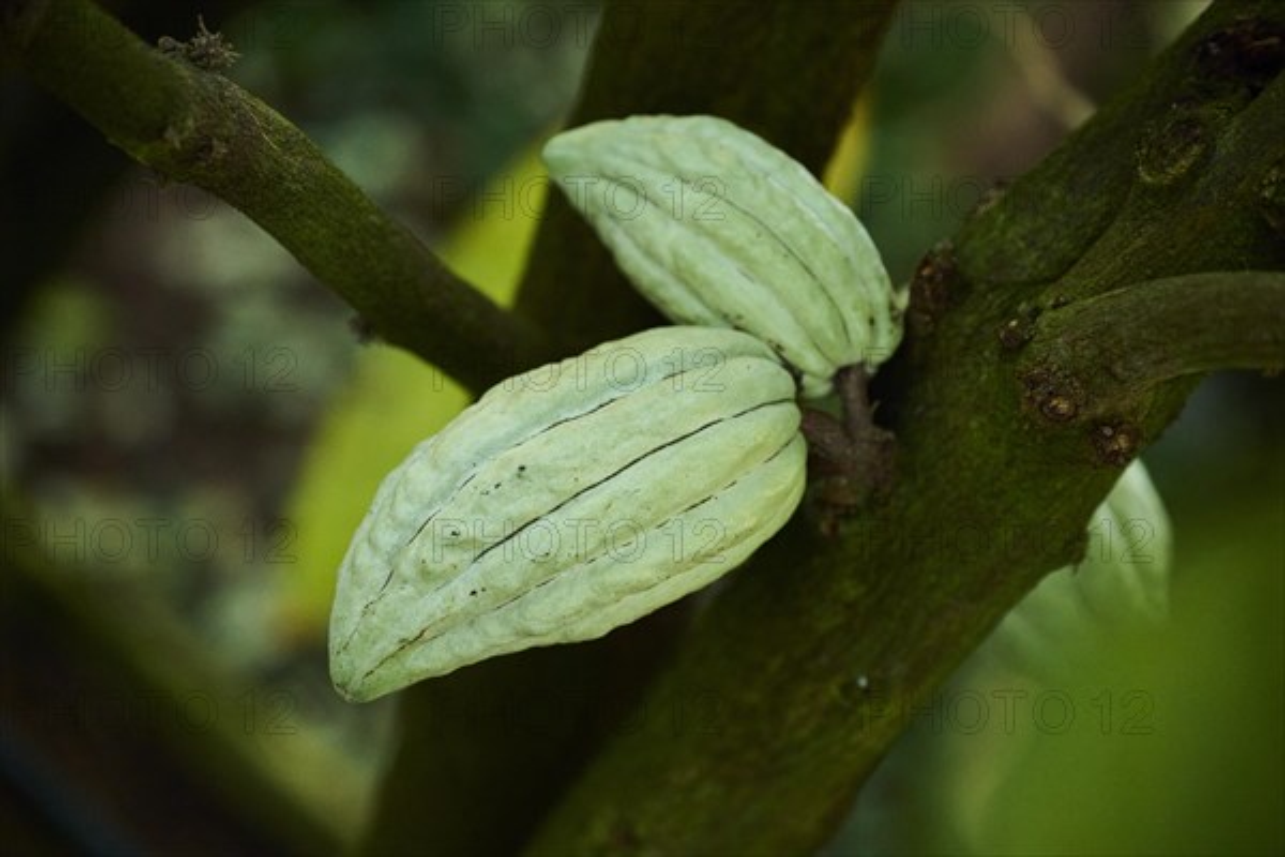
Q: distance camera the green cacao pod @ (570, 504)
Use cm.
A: 73.4 centimetres
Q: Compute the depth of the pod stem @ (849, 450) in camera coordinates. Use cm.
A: 79.5 centimetres
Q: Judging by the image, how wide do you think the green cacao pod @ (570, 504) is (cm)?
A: 7.4 centimetres
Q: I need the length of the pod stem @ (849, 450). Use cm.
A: 5.0 centimetres
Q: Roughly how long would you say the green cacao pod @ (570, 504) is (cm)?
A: 14.5 centimetres
